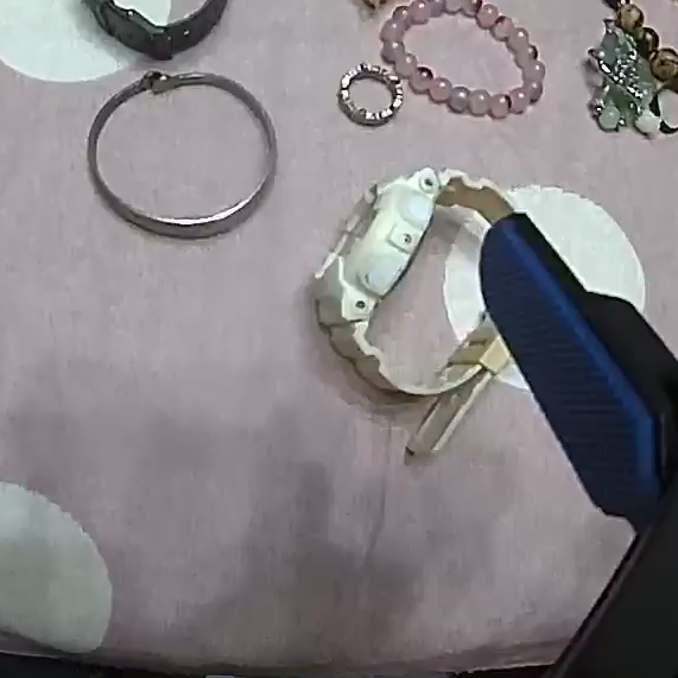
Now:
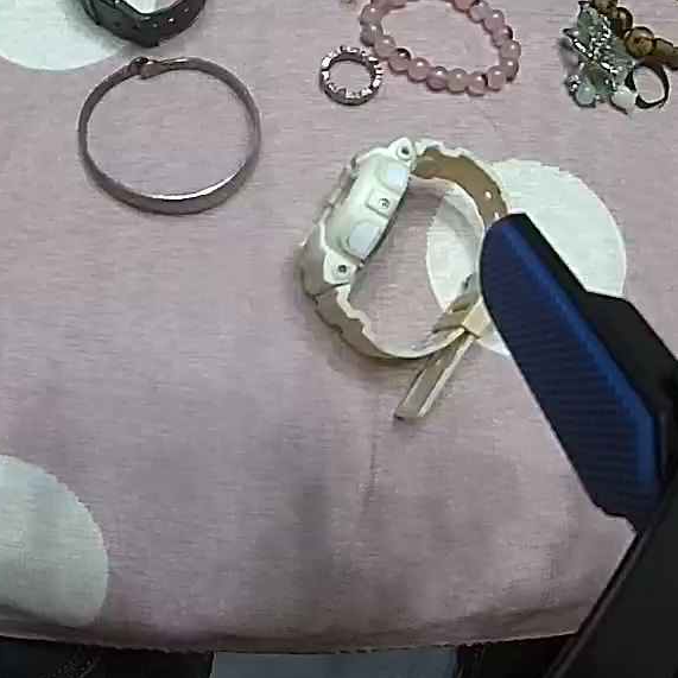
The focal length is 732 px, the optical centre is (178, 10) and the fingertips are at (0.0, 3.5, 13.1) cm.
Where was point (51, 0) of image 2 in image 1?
[61, 9]
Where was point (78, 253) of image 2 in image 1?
[85, 278]
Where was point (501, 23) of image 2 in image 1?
[526, 42]
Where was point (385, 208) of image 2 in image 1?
[407, 244]
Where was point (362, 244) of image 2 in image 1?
[382, 280]
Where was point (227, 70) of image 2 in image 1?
[242, 87]
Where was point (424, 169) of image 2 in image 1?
[445, 198]
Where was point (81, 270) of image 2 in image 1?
[87, 295]
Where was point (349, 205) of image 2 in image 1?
[369, 240]
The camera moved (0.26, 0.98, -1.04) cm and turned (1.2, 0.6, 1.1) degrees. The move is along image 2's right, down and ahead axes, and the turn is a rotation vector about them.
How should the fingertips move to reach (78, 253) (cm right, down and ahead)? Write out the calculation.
Same point in image 1: (85, 278)
Lens distortion: noticeable, but triangulation still works here
With the camera's turn undone = (85, 278) rotated by (-1.2, -0.6, -1.1) degrees = (82, 298)
Parallax in y = 298 − 253 = 45 px
Pixels from centre = 298 − 10 = 288 px
Depth = (focal length × move down − pixels from centre × move ahead) ÷ parallax = (732 × 0.98 − 288 × (-1.04)) ÷ 45 = (717.36 − (-299.52)) ÷ 45 = 1016.88 ÷ 45 = 22.6 cm
Right of the camera ≈ -3.3 cm
Down from the camera ≈ 7.9 cm
From the fingertips = (right, down, depth) − fingertips = (-3.3, 7.9, 22.6) − (0.0, 3.5, 13.1) = (-3.3, 4.4, 9.5) cm
Would the fingertips close on that exact spot? no
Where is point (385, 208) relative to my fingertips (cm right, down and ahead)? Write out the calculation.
Same point in image 1: (407, 244)
Lens distortion: too large to triangulate
Depth ≈ 18.0 cm
Right of the camera ≈ 5.4 cm
Down from the camera ≈ 5.1 cm
From the fingertips = (right, down, depth) − fingertips = (5.4, 5.1, 18.0) − (0.0, 3.5, 13.1) = (5.4, 1.6, 4.9) cm
Would the fingertips close on that exact spot? no
